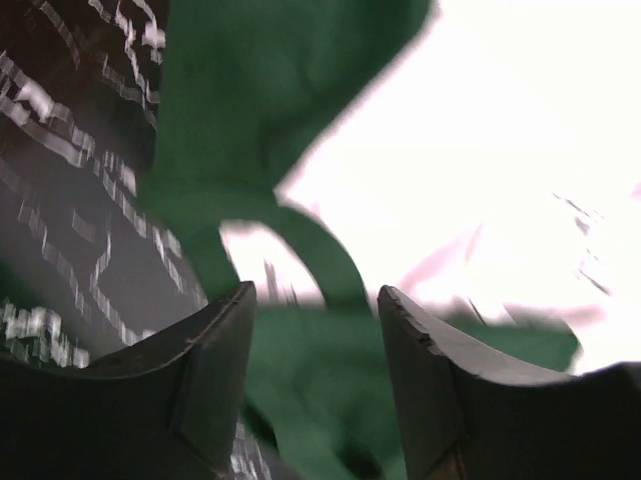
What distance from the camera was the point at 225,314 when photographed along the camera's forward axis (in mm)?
107

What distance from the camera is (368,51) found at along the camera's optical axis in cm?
17.6

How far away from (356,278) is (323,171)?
6.7 centimetres

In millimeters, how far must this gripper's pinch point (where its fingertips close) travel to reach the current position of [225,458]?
63

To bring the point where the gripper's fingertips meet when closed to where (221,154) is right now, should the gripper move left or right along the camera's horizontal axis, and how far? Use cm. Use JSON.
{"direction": "left", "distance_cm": 4.8}

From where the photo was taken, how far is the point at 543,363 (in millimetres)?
263

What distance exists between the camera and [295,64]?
17.7cm

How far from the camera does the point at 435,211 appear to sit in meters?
0.215

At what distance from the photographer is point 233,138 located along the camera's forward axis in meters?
0.190

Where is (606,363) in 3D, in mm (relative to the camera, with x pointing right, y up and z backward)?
(203, -86, -275)

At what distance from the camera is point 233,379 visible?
113 mm

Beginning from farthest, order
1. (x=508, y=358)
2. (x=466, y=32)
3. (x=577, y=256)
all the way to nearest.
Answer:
(x=577, y=256), (x=466, y=32), (x=508, y=358)

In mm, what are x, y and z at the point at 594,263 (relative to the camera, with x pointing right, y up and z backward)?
(166, -12, -236)

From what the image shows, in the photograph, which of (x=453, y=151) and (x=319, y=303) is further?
(x=319, y=303)

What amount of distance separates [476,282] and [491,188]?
0.059m

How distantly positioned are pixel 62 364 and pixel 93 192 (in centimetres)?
12.0

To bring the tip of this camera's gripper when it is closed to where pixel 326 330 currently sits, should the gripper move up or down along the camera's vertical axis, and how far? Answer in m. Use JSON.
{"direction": "down", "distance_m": 0.034}

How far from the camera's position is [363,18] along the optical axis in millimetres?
170

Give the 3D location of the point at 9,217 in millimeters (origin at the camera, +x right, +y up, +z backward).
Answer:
(-165, 14, -204)

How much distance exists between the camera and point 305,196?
208 millimetres

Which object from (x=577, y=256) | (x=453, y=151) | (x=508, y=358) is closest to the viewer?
(x=508, y=358)

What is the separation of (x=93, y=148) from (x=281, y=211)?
0.324 feet

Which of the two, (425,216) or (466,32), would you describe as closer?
(466,32)

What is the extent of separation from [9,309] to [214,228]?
133 millimetres

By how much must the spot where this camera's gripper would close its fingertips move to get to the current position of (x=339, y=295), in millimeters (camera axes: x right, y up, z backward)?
(12, -12, -84)

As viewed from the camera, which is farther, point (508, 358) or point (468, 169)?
point (468, 169)

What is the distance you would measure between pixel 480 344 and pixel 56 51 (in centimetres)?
21.0
